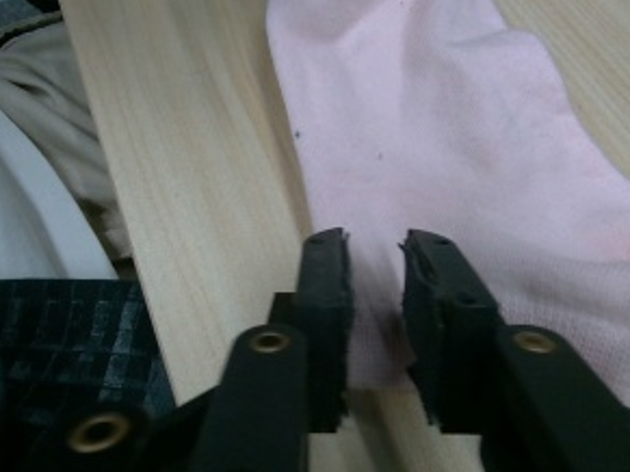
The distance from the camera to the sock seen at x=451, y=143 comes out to 0.12 metres.
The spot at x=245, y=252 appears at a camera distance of 0.13 metres.
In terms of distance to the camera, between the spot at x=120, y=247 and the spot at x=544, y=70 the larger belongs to the spot at x=120, y=247.
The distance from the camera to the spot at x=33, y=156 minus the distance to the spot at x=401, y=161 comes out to 0.08 metres.
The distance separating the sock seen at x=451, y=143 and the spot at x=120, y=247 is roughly 0.14 metres.
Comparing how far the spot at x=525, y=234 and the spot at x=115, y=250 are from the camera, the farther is the spot at x=115, y=250.
